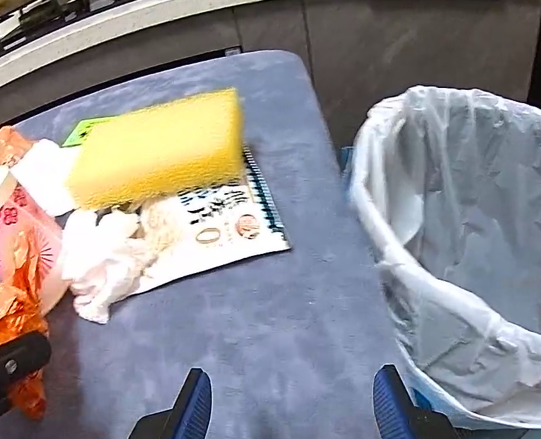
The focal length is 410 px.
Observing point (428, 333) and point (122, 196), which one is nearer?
point (428, 333)

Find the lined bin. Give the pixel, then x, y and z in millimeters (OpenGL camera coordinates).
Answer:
(508, 229), at (248, -4, -380)

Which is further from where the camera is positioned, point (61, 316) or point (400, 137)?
point (400, 137)

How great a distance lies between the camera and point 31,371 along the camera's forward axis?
0.165 meters

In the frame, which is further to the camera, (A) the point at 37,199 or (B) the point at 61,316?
(A) the point at 37,199

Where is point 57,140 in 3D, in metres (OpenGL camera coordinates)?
(-0.254, 0.102, -0.440)

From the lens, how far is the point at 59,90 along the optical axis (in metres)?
0.704

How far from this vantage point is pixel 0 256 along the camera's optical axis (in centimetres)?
21.2

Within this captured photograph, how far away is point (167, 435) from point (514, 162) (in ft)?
1.238

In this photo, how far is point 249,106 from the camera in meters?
0.391

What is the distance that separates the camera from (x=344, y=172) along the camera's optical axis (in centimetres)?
30.1

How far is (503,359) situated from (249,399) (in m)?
0.129

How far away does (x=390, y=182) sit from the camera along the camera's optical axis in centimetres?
32.6

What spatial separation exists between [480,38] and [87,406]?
88.2 cm

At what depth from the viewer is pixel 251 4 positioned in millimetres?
655

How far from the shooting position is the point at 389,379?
4.03 inches

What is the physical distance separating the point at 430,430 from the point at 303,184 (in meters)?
0.223

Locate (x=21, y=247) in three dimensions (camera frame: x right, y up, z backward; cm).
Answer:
(-14.6, -1.2, -21.0)
